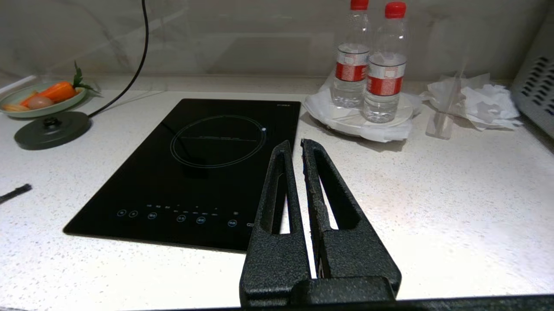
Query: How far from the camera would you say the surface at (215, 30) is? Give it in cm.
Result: 67.2
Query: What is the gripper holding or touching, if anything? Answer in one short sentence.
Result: The gripper isn't holding anything.
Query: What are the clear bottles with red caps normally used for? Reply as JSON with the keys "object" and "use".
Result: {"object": "clear bottles with red caps", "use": "holding drinks such as water"}
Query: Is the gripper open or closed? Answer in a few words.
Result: Nearly closed, with a narrow gap.
